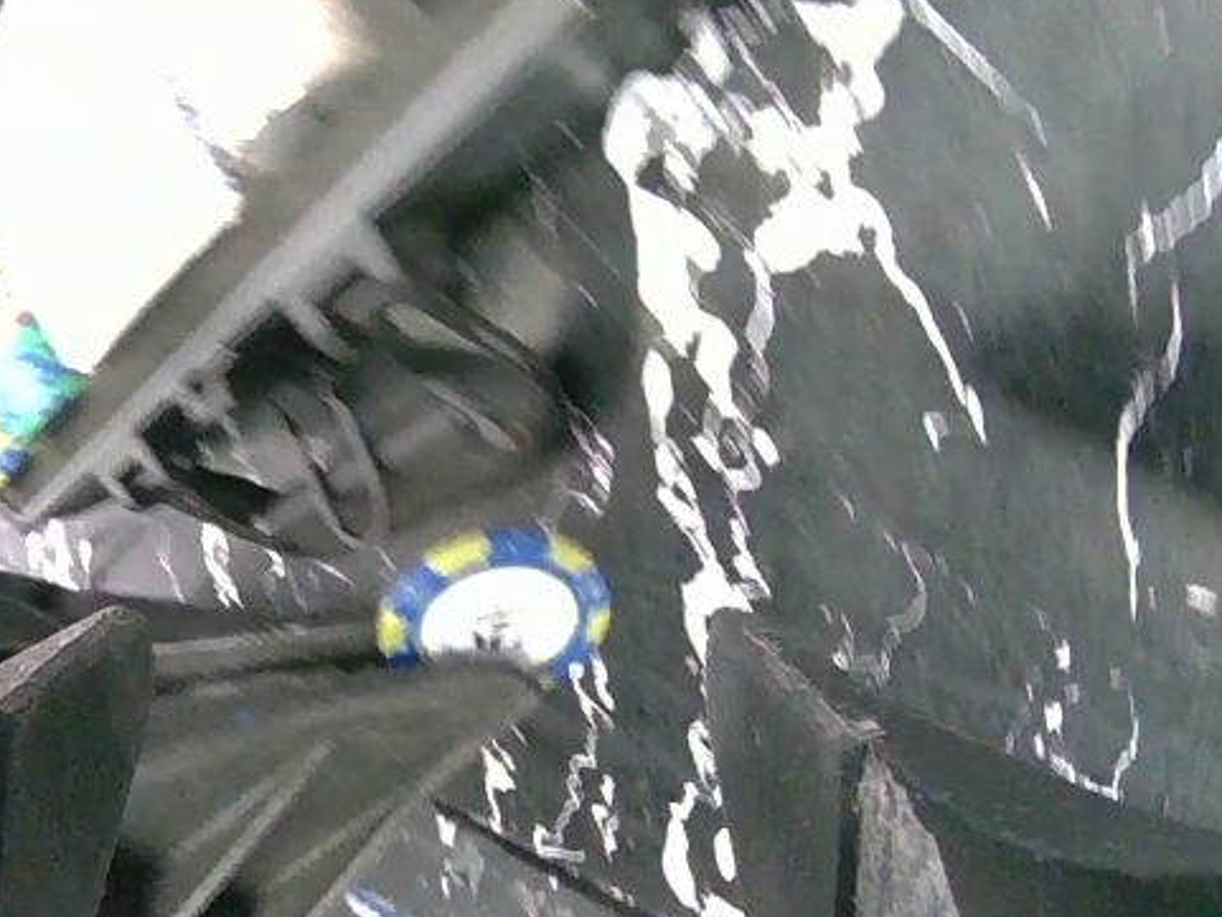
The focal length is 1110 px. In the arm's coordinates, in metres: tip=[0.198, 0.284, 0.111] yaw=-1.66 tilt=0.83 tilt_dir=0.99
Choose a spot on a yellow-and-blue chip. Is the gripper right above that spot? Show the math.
Yellow-and-blue chip: pixel (504, 595)
Going straight down, the gripper lands at: (800, 405)
Offset right in the picture ≈ -0.013 m
Offset up in the picture ≈ -0.015 m
Picture right, in the arm's axes = (cos(yaw), sin(yaw)) = (cos(-1.66), sin(-1.66)) = (-0.089, -0.996)
Picture up, in the arm's axes = (-sin(yaw), cos(yaw)) = (0.996, -0.089)
Move = offset right × picture right + offset up × picture up = -0.013 × (-0.089, -0.996) + (-0.015) × (0.996, -0.089) = (-0.014, 0.014) m
New position = tip + move = (0.198, 0.284) + (-0.014, 0.014) = (0.184, 0.298) m
Distance to move = √((-0.014)² + 0.014²) = 0.01980 m
Lined up (within 0.02 m)? 0.01980 < 0.02, so yes
